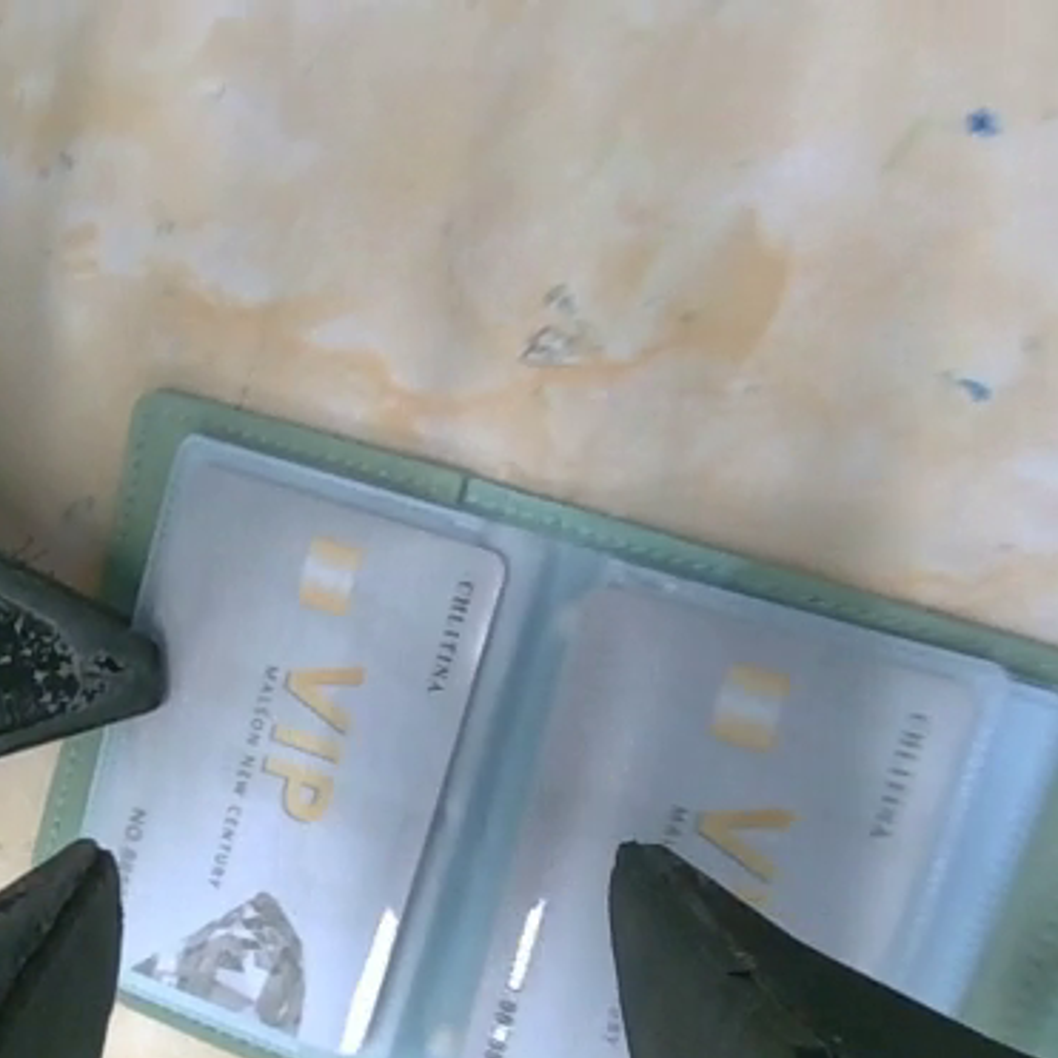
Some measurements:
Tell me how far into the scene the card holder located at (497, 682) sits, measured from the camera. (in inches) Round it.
7 in
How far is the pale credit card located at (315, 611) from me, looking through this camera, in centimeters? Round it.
19 cm
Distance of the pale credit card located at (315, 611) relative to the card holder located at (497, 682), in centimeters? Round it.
3 cm
